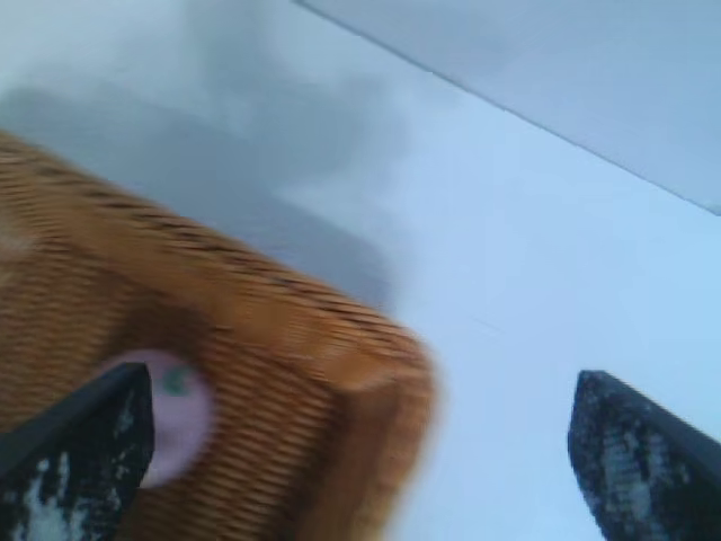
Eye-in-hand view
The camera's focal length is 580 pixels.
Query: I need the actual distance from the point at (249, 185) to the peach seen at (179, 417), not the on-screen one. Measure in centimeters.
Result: 13.4
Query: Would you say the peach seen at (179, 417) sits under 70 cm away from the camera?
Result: yes
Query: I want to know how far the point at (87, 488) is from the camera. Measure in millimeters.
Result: 95
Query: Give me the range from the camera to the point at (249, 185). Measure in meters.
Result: 0.339
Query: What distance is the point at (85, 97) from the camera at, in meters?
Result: 0.351
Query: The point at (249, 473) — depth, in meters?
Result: 0.310
